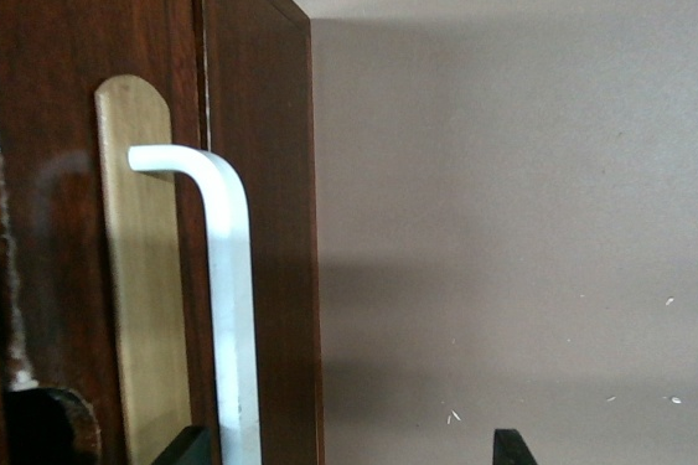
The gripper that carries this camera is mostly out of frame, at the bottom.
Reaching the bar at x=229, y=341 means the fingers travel 34 millimeters to the left, 44 millimeters up and 21 millimeters back.
